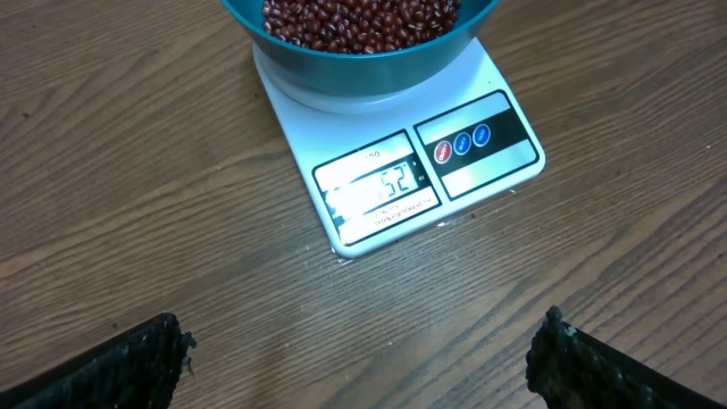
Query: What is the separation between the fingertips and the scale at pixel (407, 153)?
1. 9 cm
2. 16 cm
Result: 2
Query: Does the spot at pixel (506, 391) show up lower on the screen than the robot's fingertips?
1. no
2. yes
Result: 2
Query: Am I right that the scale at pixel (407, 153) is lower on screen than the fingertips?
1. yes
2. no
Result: 2
